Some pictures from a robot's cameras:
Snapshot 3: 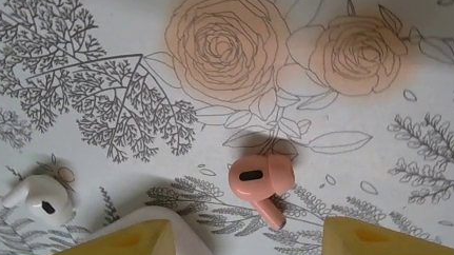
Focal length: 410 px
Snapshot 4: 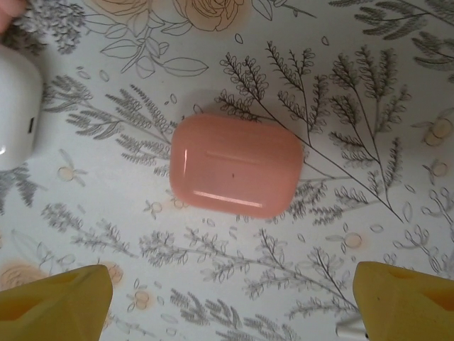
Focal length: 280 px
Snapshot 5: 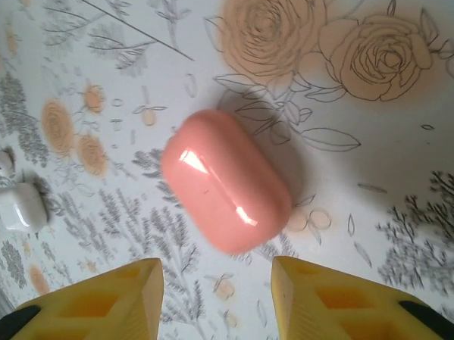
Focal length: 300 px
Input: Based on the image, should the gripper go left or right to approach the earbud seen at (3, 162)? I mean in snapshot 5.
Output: left
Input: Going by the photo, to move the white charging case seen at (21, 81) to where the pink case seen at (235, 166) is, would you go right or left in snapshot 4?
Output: right
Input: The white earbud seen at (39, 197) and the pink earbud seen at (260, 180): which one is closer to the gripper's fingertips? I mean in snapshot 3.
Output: the pink earbud
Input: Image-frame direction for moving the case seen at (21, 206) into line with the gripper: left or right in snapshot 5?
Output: right
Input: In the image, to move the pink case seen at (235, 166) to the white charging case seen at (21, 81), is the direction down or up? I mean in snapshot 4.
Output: up
